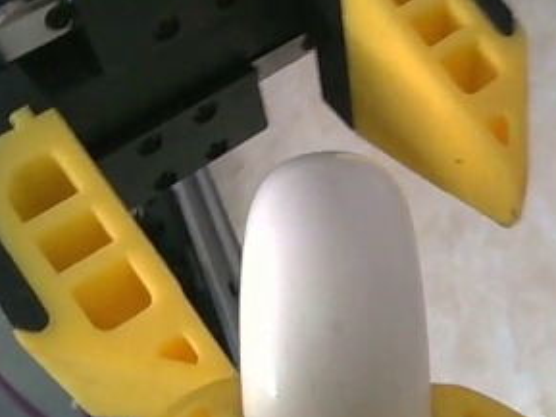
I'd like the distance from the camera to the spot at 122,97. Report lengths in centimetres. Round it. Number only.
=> 17
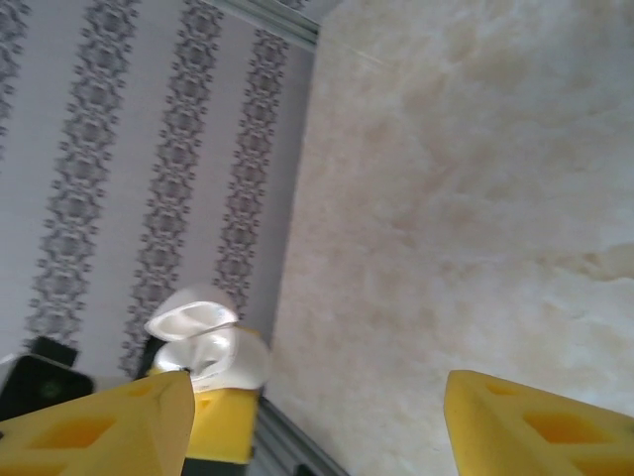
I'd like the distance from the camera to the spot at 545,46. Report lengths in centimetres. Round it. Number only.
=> 34
